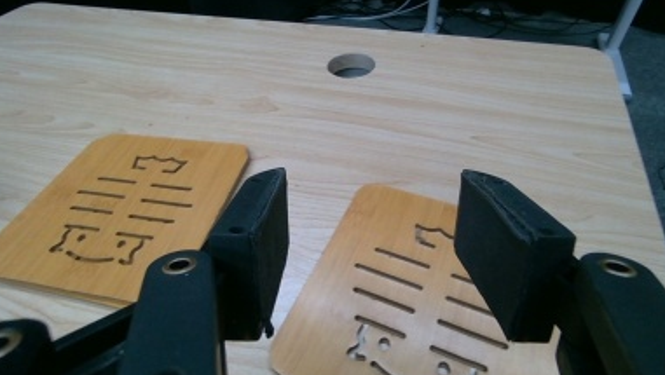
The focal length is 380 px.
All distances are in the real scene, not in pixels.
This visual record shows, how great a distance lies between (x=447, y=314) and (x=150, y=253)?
0.184m

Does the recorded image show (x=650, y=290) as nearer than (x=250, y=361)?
Yes

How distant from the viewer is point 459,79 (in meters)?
0.361

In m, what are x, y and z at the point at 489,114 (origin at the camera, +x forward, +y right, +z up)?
(0.322, 0.135, 0.063)

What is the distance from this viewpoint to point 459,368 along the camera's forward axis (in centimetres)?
18.5

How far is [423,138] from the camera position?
0.307 metres

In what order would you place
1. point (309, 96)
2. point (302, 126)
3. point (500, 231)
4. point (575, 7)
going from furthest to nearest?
point (575, 7), point (309, 96), point (302, 126), point (500, 231)

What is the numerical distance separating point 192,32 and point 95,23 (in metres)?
0.156

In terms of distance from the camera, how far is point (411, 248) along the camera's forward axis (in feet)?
0.775

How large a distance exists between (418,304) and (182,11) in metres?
1.518

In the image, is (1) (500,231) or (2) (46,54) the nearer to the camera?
(1) (500,231)

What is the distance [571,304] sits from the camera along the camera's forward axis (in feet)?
0.227

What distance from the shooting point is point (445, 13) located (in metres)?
1.843

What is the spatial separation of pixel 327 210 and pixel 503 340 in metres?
0.133

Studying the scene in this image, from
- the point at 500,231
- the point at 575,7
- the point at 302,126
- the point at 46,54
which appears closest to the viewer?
the point at 500,231

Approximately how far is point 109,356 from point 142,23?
0.552m

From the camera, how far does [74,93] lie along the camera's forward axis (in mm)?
399

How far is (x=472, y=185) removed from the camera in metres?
0.095

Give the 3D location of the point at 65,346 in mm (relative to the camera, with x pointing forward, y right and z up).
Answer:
(62, -43, -26)

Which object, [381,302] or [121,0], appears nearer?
[381,302]

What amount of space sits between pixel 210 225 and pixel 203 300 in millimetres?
205

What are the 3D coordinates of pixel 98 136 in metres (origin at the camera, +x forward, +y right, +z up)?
(0.345, -0.210, 0.046)

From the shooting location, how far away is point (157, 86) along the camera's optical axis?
395 mm
